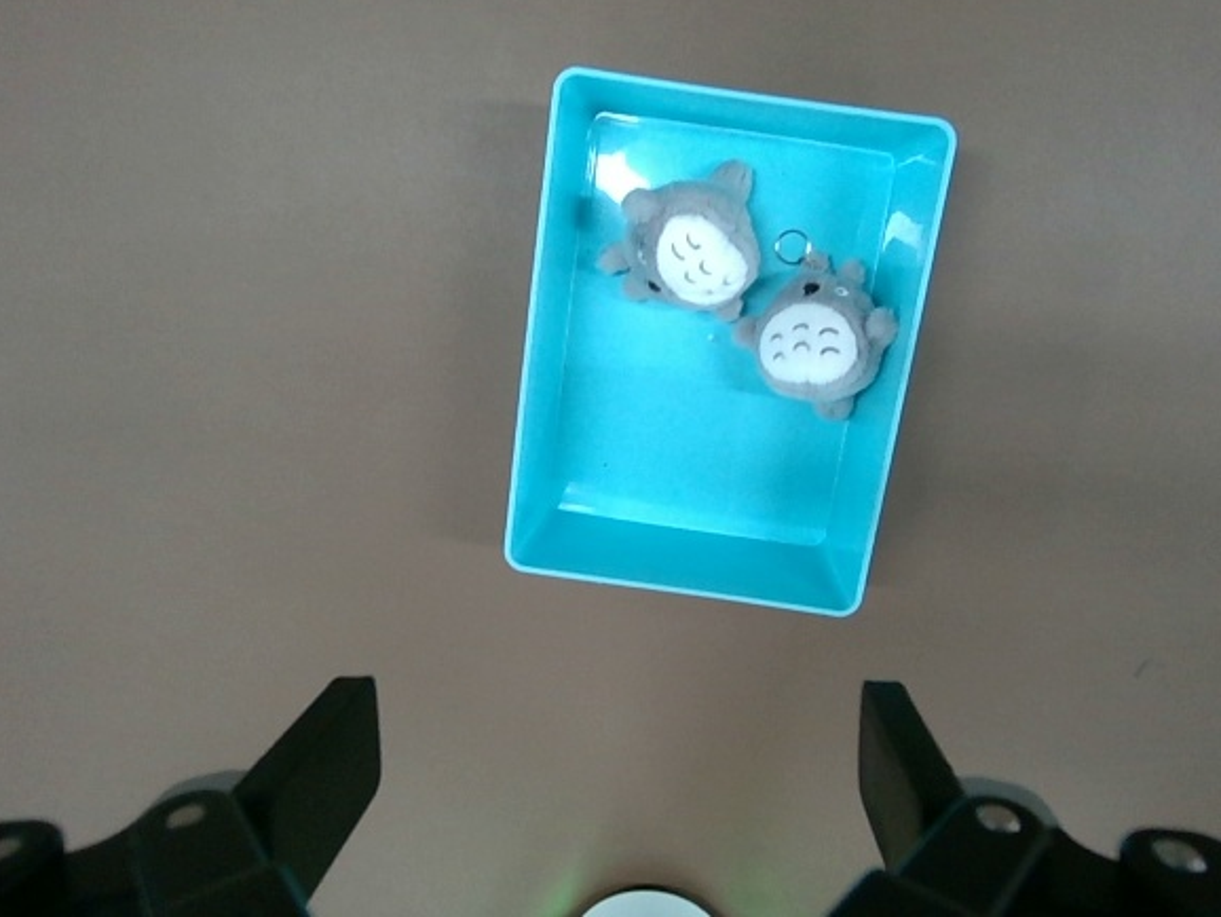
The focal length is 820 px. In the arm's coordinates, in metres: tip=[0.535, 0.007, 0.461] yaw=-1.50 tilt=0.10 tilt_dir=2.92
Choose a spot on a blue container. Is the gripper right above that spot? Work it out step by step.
Blue container: at (685, 565)
Where the gripper would land: (673, 389)
Offset right in the picture ≈ 0.008 m
Offset up in the picture ≈ -0.119 m
Picture right, in the arm's axes = (cos(yaw), sin(yaw)) = (cos(-1.50), sin(-1.50)) = (0.071, -0.997)
Picture up, in the arm's axes = (-sin(yaw), cos(yaw)) = (0.997, 0.071)
Move = offset right · picture right + offset up · picture up = 0.008 · (0.071, -0.997) + (-0.119) · (0.997, 0.071) = (-0.118, -0.016) m
New position = tip + move = (0.535, 0.007) + (-0.118, -0.016) = (0.417, -0.009) m
Length of the move = √((-0.118)² + (-0.016)²) = 0.119 m
Lined up (within 0.02 m)? 0.119 ≥ 0.02, so no
